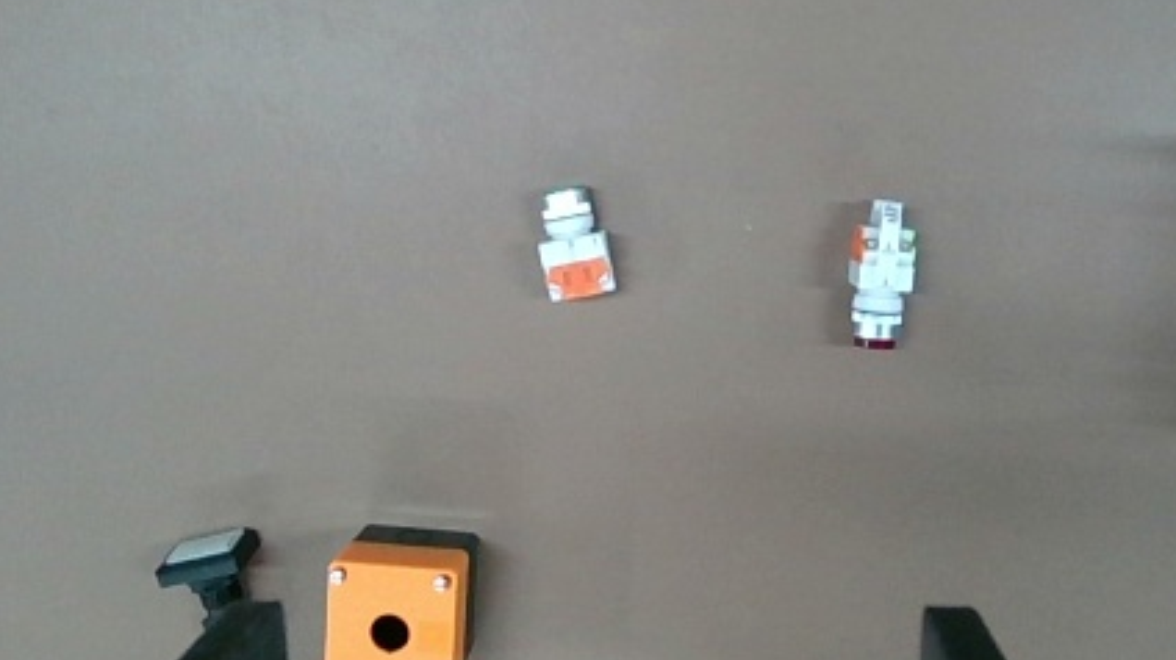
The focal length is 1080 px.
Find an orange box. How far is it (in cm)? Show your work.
Position in the image: (400, 580)
Endpoints: (329, 610), (470, 618)
Apparent size = sqrt((470 - 329)^2 + (618 - 610)^2) = 141 px
Actual size: about 7.7 cm
Depth = focal length * actual size / apparent size = 1080 * 7.7 / 141 = 59.0 cm
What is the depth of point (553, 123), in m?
0.627
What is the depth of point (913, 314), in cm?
63.5
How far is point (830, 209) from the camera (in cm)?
63.0
